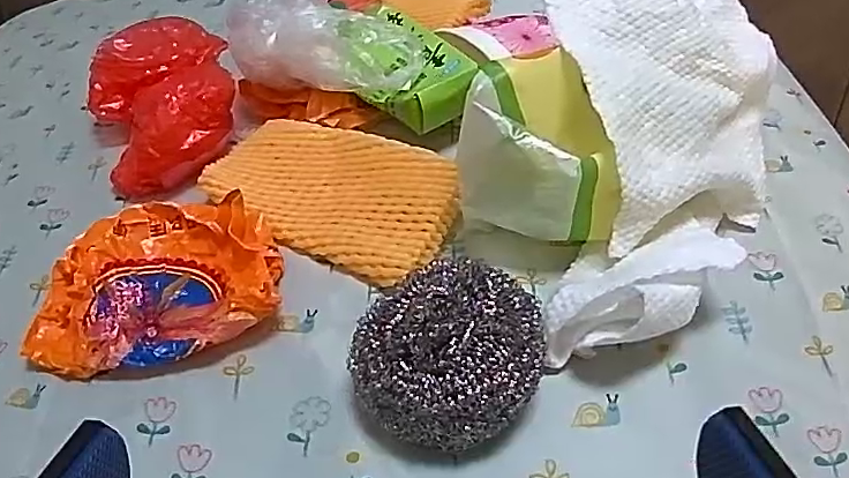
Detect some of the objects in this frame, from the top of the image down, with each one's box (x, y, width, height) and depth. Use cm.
red plastic bag: [87, 17, 140, 107], 41.6 cm
red plastic bag: [111, 62, 125, 138], 37.2 cm
orange plastic wrapper: [239, 79, 144, 50], 40.0 cm
orange plastic wrapper: [21, 192, 262, 188], 31.9 cm
steel wool scrubber: [348, 256, 195, 200], 24.7 cm

